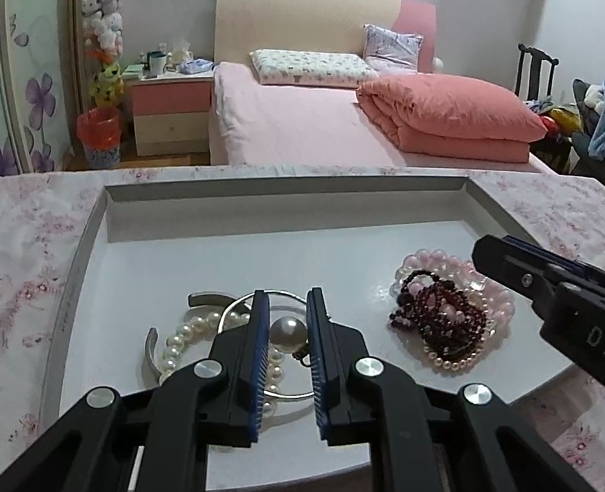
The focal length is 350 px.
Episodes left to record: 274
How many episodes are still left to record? 274 episodes
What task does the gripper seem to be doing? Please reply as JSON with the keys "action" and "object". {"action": "picking up or placing", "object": "jewelry in the tray"}
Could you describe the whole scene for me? A black gripper reaches over a white tray holding pearl-like beads, a bangle and a bundle of dark and pink beaded jewelry. The tray sits on a surface with a floral covering. Behind it is a bedroom with a pink bed, pillows, a folded quilt and a nightstand.
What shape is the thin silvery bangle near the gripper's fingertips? It is a round ring.
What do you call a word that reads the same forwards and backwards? A palindrome
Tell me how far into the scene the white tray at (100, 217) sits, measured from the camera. ~0.22 m
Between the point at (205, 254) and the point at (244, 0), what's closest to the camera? the point at (205, 254)
